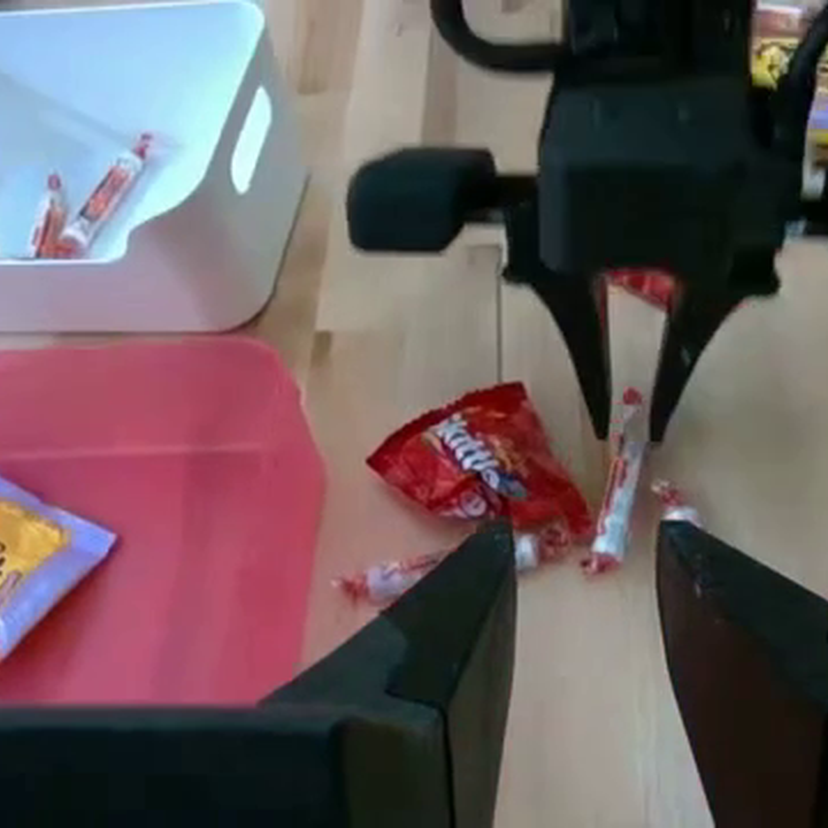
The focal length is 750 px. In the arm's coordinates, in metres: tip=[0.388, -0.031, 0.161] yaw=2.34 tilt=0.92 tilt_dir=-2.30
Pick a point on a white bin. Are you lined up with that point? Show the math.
White bin: at (31, 90)
Spot straight below the gripper: (601, 742)
Error right in the picture ≈ -0.282 m
Error up in the picture ≈ 0.315 m
Picture right, in the arm's axes = (cos(yaw), sin(yaw)) = (cos(2.34), sin(2.34)) = (-0.696, 0.718)
Picture up, in the arm's axes = (-sin(yaw), cos(yaw)) = (-0.718, -0.696)
Move = error right · picture right + error up · picture up = -0.282 · (-0.696, 0.718) + 0.315 · (-0.718, -0.696) = (-0.030, -0.422) m
New position = tip + move = (0.388, -0.031) + (-0.030, -0.422) = (0.358, -0.453) m
Distance to move = √((-0.030)² + (-0.422)²) = 0.423 m
Lined up (within 0.02 m)? 0.423 ≥ 0.02, so no
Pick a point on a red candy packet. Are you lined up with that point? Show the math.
Red candy packet: at (470, 461)
Spot straight below the gripper: (601, 742)
Error right in the picture ≈ -0.043 m
Error up in the picture ≈ 0.095 m
Picture right, in the arm's axes = (cos(yaw), sin(yaw)) = (cos(2.34), sin(2.34)) = (-0.696, 0.718)
Picture up, in the arm's axes = (-sin(yaw), cos(yaw)) = (-0.718, -0.696)
Move = error right · picture right + error up · picture up = -0.043 · (-0.696, 0.718) + 0.095 · (-0.718, -0.696) = (-0.038, -0.097) m
New position = tip + move = (0.388, -0.031) + (-0.038, -0.097) = (0.350, -0.128) m
Distance to move = √((-0.038)² + (-0.097)²) = 0.104 m
Lined up (within 0.02 m)? 0.104 ≥ 0.02, so no
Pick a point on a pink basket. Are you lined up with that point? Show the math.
Pink basket: at (152, 435)
Spot straight below the gripper: (601, 742)
Error right in the picture ≈ -0.182 m
Error up in the picture ≈ 0.121 m
Picture right, in the arm's axes = (cos(yaw), sin(yaw)) = (cos(2.34), sin(2.34)) = (-0.696, 0.718)
Picture up, in the arm's axes = (-sin(yaw), cos(yaw)) = (-0.718, -0.696)
Move = error right · picture right + error up · picture up = -0.182 · (-0.696, 0.718) + 0.121 · (-0.718, -0.696) = (0.040, -0.215) m
New position = tip + move = (0.388, -0.031) + (0.040, -0.215) = (0.428, -0.246) m
Distance to move = √(0.040² + (-0.215)²) = 0.219 m
Lined up (within 0.02 m)? 0.219 ≥ 0.02, so no
